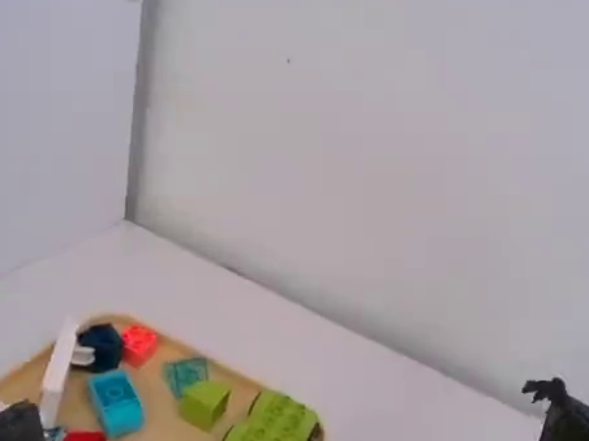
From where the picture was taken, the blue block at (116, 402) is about 0.423 m away.
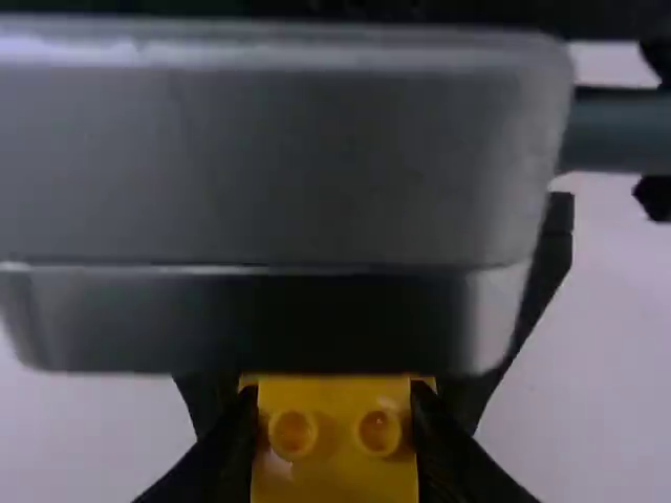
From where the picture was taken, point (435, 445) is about 0.067 m away.
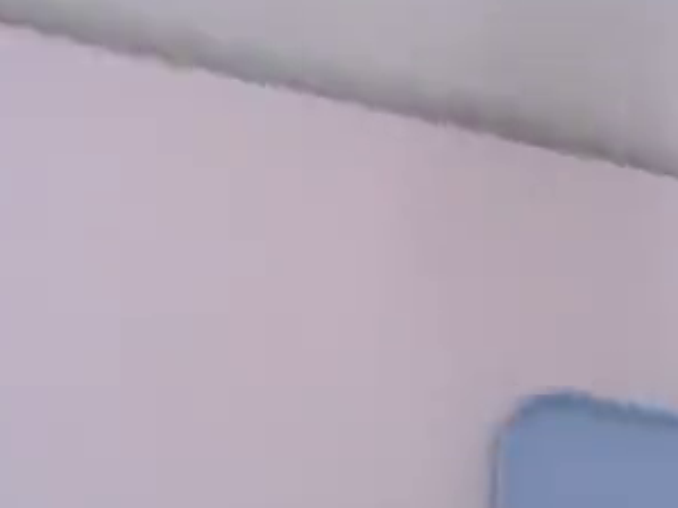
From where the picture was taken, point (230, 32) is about 0.522 m away.
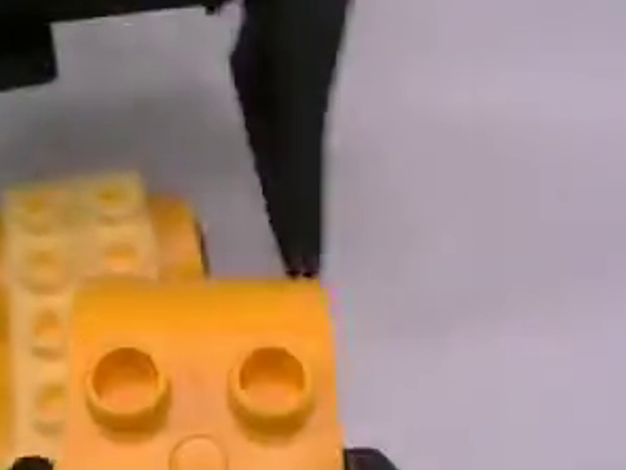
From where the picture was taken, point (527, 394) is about 0.214 m away.
